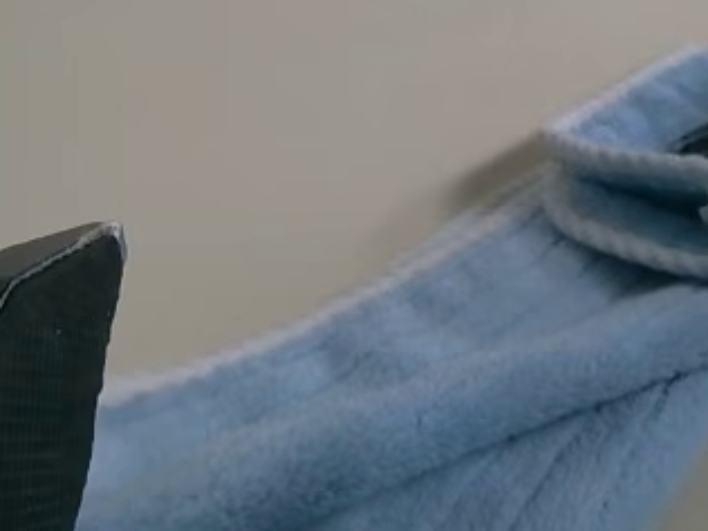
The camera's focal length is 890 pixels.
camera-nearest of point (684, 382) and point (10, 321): point (10, 321)
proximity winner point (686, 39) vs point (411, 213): point (411, 213)
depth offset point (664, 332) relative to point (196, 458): 41mm
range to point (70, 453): 87mm
